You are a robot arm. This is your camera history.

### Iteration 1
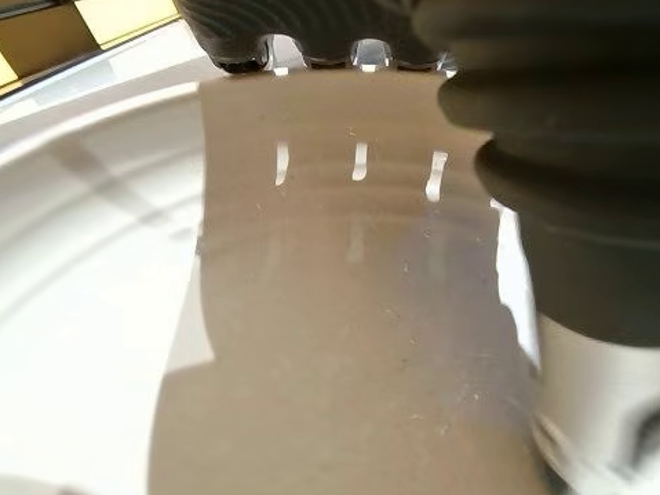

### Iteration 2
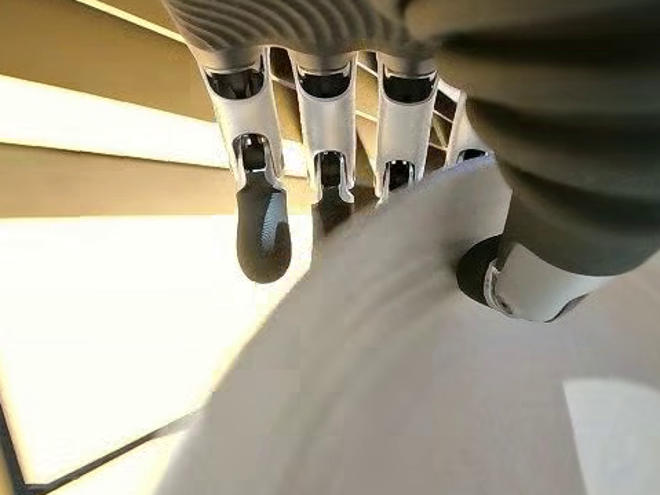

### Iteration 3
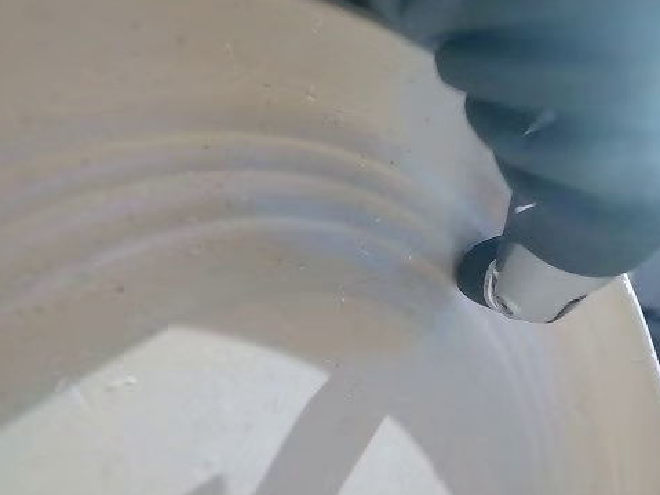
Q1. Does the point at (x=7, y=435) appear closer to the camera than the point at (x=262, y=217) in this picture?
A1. Yep

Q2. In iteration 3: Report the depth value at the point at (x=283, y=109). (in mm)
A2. 89

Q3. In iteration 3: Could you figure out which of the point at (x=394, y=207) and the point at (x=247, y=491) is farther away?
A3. point at (x=394, y=207)

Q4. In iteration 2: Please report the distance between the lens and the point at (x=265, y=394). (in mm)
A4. 94

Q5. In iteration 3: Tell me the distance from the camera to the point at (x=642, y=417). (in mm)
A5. 130

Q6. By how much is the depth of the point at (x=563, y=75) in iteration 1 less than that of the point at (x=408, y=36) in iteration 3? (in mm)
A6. 33

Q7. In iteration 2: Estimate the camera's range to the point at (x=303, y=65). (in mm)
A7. 117

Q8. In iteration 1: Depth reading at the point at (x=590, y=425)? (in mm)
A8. 86

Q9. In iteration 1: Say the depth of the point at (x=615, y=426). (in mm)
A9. 83

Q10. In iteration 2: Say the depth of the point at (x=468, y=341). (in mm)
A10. 134

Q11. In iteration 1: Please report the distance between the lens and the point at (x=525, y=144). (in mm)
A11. 63

